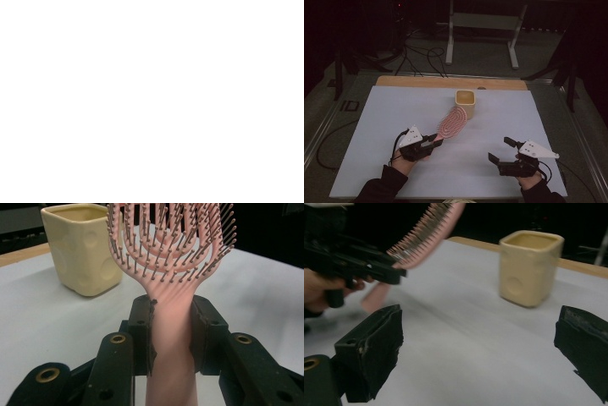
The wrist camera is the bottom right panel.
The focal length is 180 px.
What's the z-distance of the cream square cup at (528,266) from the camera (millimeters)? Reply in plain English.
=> The camera sees the cream square cup at (528,266) at a depth of 280 mm.
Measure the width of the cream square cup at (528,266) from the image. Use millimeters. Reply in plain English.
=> The cream square cup at (528,266) is roughly 98 mm across.
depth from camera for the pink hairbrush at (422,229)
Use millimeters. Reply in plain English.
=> The pink hairbrush at (422,229) sits 237 mm from the camera.
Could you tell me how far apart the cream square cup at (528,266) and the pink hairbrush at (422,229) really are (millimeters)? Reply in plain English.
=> distance from the cream square cup at (528,266) to the pink hairbrush at (422,229) is roughly 163 mm
